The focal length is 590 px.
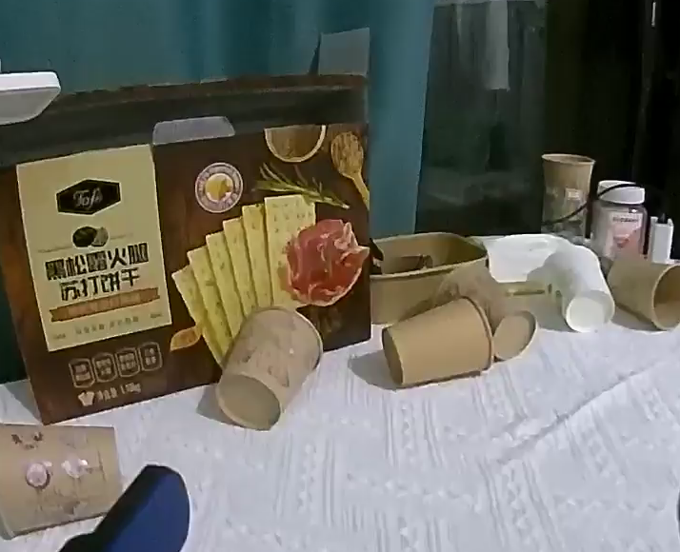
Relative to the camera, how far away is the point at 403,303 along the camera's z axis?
24.39 inches

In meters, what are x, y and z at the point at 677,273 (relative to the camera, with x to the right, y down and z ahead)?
(0.377, -0.006, 0.580)

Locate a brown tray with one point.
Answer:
(430, 269)

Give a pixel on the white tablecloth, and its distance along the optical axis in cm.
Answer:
(440, 510), 35.9 cm

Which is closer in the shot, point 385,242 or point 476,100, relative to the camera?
point 385,242

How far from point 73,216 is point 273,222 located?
17.6 cm

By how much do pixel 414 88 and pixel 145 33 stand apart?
0.30 meters

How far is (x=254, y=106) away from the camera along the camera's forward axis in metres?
0.48

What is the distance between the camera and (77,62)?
1.623 feet

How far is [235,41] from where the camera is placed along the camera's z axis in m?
0.60

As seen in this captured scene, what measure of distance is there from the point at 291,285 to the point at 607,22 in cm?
109.6

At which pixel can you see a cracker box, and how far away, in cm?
(181, 233), 47.7 cm

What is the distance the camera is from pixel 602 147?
126.1 cm

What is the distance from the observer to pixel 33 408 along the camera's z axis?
0.48 metres

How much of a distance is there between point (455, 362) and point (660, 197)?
96.1 cm

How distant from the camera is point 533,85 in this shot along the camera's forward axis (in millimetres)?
1377

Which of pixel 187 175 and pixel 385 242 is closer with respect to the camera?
pixel 187 175

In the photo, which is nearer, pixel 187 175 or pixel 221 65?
pixel 187 175

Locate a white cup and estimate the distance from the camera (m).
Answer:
(581, 284), 0.580 m

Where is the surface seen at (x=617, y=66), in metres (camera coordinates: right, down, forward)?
(0.624, -0.497, 1.183)

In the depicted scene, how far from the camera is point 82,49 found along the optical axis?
49.2 centimetres
